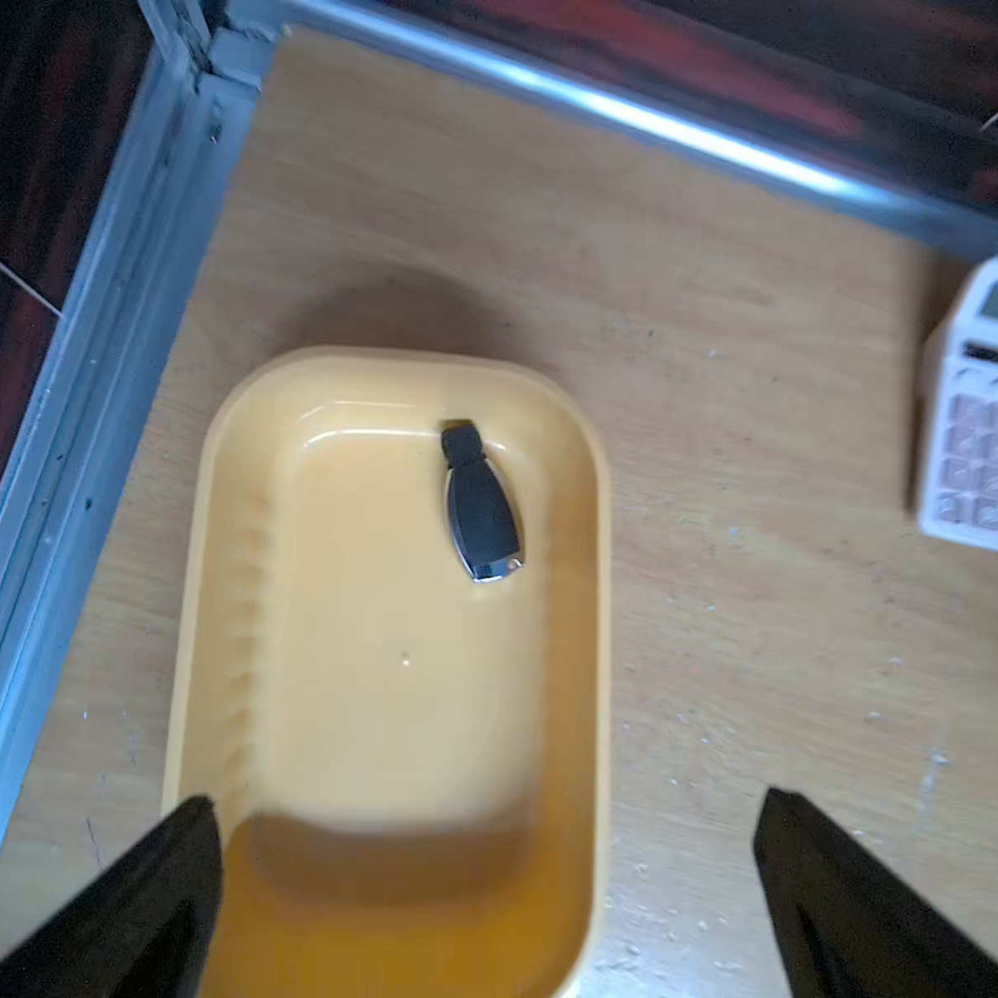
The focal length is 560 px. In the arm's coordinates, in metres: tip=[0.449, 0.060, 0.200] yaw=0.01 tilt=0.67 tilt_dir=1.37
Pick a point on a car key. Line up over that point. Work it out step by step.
Car key: pixel (477, 503)
Spot straight below the gripper: (422, 687)
Error right in the image ~ 0.026 m
Error up in the image ~ 0.085 m
Image right, in the arm's axes = (cos(yaw), sin(yaw)) = (cos(0.01), sin(0.01)) = (1.000, 0.010)
Image up, in the arm's axes = (-sin(yaw), cos(yaw)) = (-0.010, 1.000)
Move = error right * image right + error up * image up = 0.026 * (1.000, 0.010) + 0.085 * (-0.010, 1.000) = (0.025, 0.085) m
New position = tip + move = (0.449, 0.060) + (0.025, 0.085) = (0.474, 0.145) m
Distance to move = sqrt(0.025**2 + 0.085**2) = 0.089 m
Lined up already (within 0.02 m)? 0.089 >= 0.02, so no
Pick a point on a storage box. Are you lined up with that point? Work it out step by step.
Storage box: pixel (397, 727)
Spot straight below the gripper: (422, 687)
Error right in the image ~ -0.011 m
Error up in the image ~ -0.017 m
Image right, in the arm's axes = (cos(yaw), sin(yaw)) = (cos(0.01), sin(0.01)) = (1.000, 0.010)
Image up, in the arm's axes = (-sin(yaw), cos(yaw)) = (-0.010, 1.000)
Move = error right * image right + error up * image up = -0.011 * (1.000, 0.010) + (-0.017) * (-0.010, 1.000) = (-0.011, -0.017) m
New position = tip + move = (0.449, 0.060) + (-0.011, -0.017) = (0.438, 0.043) m
Distance to move = sqrt((-0.011)**2 + (-0.017)**2) = 0.02025 m
Lined up (within 0.02 m)? 0.02025 >= 0.02, so no
